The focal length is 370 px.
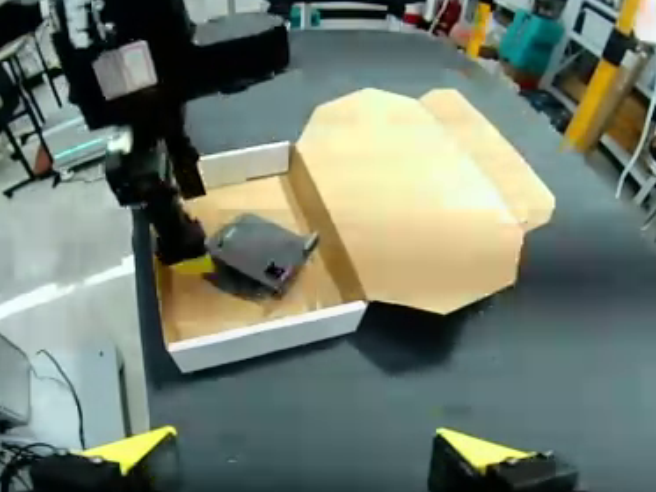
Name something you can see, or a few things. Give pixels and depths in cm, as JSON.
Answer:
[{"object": "box", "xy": [259, 334], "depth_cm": 24.3}]

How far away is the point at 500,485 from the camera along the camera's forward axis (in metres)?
0.059

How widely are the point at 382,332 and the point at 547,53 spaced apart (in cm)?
293.0

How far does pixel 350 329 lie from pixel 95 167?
1.756 meters

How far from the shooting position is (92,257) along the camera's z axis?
119.2cm

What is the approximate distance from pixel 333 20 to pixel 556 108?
2.093 m

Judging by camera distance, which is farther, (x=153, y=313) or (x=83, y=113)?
(x=153, y=313)

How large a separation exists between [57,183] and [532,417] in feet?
6.540

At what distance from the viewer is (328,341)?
11.19 inches

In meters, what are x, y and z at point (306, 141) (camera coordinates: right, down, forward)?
(-0.020, -0.108, 0.367)

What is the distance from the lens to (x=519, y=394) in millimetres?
268

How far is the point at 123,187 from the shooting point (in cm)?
14.5

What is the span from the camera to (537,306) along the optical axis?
0.328 metres

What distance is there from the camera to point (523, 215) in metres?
0.276

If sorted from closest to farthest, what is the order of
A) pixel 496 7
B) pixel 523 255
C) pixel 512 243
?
pixel 512 243
pixel 523 255
pixel 496 7

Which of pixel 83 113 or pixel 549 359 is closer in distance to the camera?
pixel 83 113

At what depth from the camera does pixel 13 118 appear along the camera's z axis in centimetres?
121.0

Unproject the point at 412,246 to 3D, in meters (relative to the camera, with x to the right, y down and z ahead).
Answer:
(0.065, 0.000, 0.280)
